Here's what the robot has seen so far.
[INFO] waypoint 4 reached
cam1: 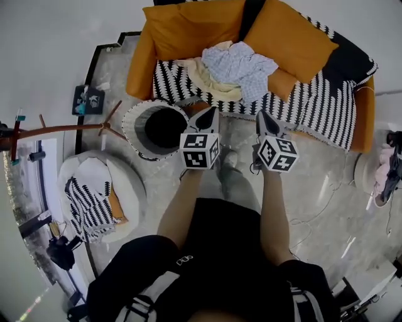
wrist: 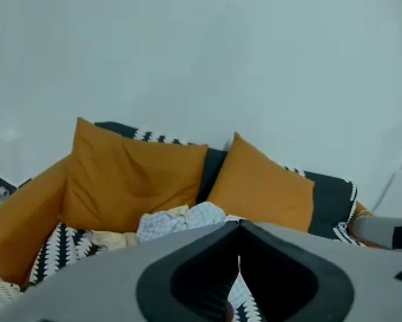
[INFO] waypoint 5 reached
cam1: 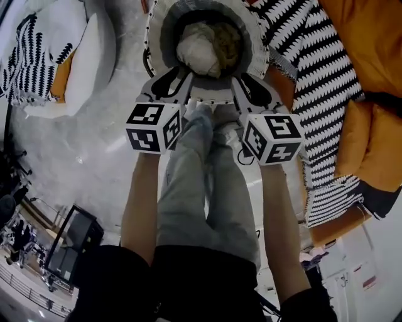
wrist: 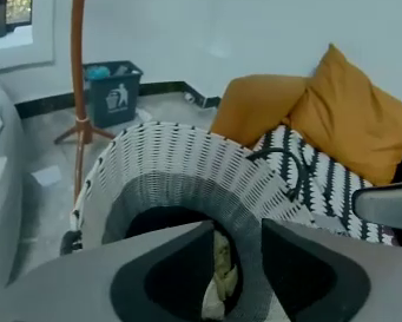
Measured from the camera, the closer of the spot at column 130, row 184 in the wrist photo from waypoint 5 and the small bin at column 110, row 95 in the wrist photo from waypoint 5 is the spot at column 130, row 184 in the wrist photo from waypoint 5.
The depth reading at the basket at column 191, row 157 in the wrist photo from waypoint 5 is 42.6 cm.
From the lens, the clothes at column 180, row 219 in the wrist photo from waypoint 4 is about 59.3 cm away.
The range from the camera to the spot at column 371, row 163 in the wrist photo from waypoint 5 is 43.6 cm.
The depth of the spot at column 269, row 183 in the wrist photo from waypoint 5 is 35.8 cm.
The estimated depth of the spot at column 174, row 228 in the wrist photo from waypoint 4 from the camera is 55.9 cm.
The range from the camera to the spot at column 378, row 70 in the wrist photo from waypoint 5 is 49.0 cm.
